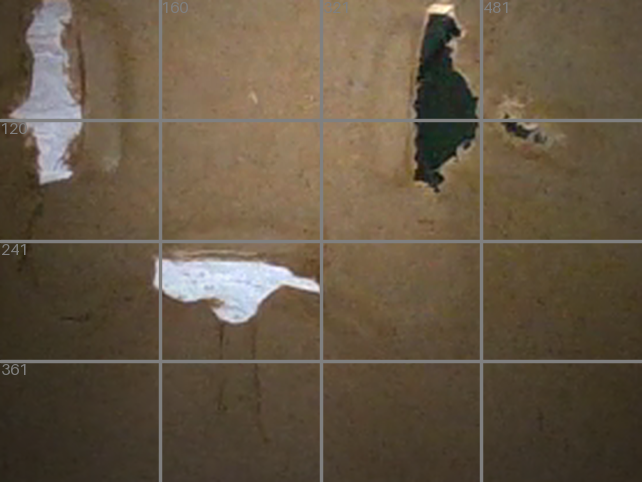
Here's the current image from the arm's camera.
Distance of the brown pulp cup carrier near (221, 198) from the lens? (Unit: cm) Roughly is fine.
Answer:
10
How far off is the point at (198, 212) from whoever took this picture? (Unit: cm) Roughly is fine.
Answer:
10
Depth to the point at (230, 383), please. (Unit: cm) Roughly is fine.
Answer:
10
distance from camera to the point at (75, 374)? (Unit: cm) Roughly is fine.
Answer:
10
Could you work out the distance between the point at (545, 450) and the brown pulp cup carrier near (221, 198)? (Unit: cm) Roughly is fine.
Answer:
4
